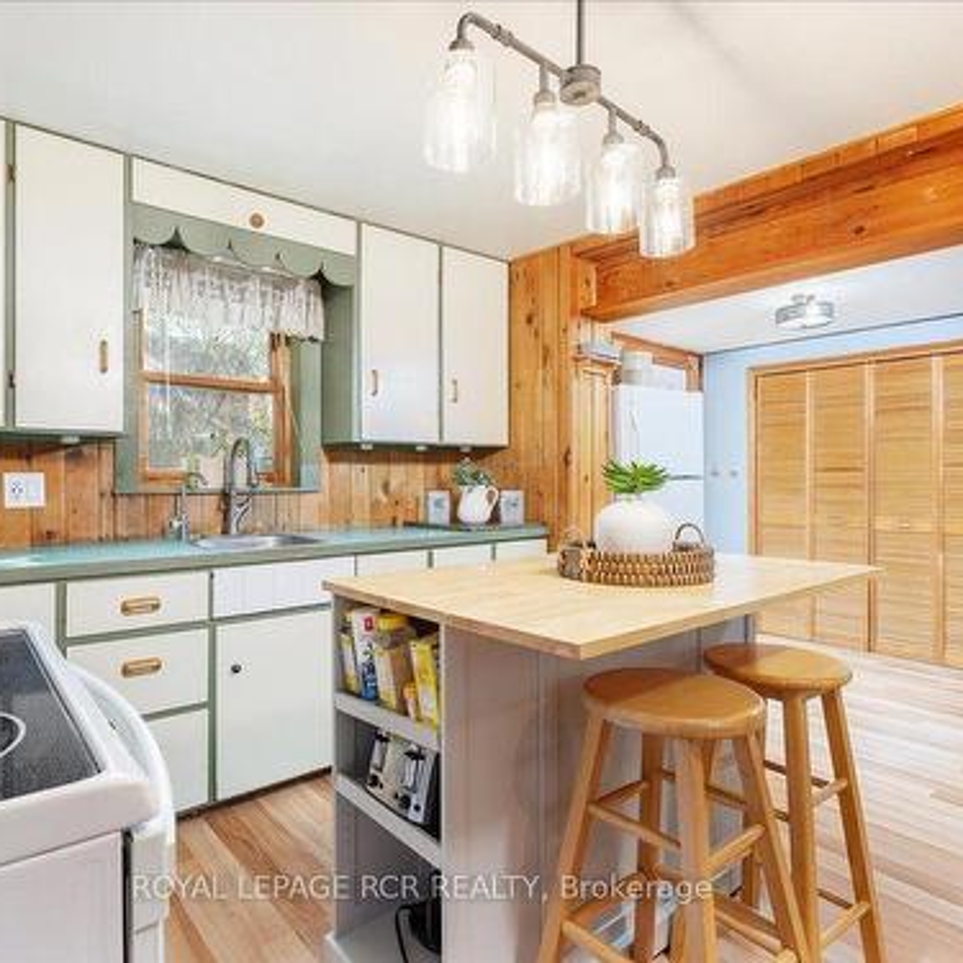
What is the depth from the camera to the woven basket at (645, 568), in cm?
151.3
